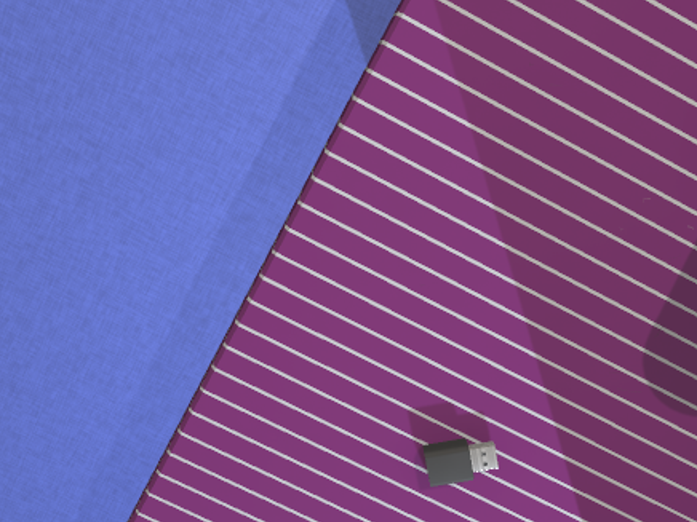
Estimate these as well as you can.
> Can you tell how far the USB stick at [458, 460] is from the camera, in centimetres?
35.0 centimetres
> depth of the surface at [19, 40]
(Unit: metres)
1.049 metres
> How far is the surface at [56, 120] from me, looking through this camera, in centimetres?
108.1 centimetres
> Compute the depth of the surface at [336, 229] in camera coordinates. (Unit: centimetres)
32.9 centimetres
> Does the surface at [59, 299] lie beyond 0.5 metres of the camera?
yes
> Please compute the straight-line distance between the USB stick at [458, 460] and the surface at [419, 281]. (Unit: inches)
3.4 inches
